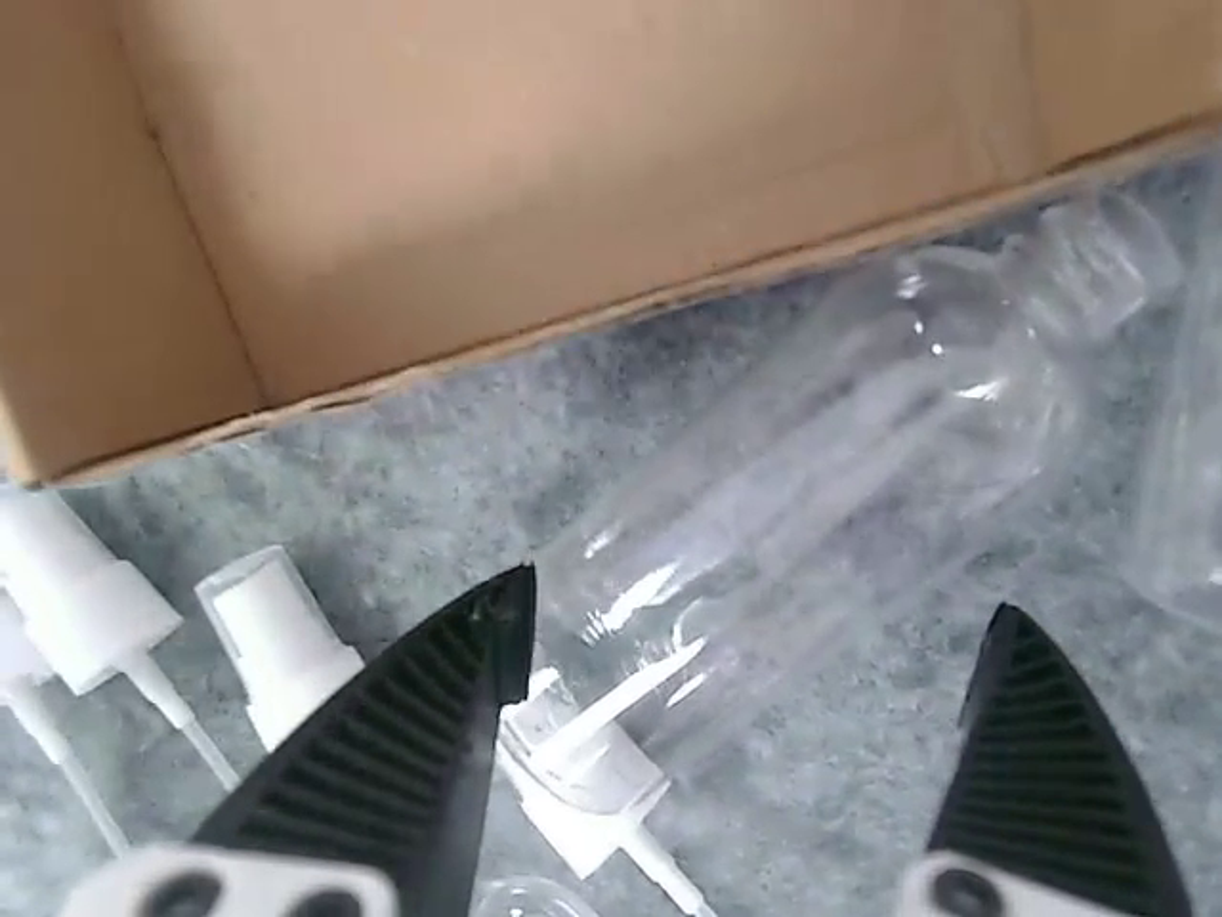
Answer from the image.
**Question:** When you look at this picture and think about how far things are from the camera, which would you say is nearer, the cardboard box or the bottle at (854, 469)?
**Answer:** The bottle.

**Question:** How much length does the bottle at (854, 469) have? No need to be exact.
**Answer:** About 0.15 meters.

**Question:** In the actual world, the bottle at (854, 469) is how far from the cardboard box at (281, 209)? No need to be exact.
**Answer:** About 0.13 meters.

